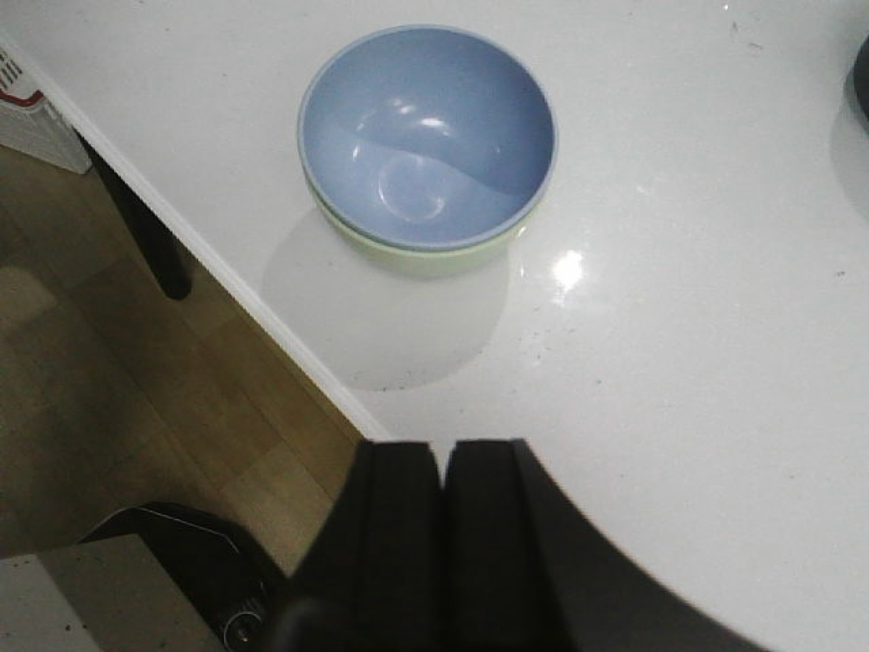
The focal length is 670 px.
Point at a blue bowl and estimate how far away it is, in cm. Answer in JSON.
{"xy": [427, 128], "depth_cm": 40.7}
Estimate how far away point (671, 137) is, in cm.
44.8
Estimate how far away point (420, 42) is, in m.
0.372
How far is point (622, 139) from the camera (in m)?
0.446
